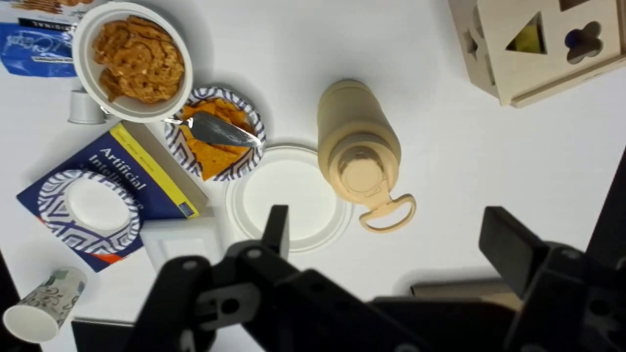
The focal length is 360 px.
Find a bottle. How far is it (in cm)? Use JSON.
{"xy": [359, 153], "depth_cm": 32.8}
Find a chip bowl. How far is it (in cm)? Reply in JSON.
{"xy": [142, 113], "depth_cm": 51.2}
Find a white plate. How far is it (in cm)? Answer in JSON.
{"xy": [285, 181], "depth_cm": 61.5}
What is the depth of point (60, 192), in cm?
55.9
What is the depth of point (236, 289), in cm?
11.3
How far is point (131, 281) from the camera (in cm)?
73.7
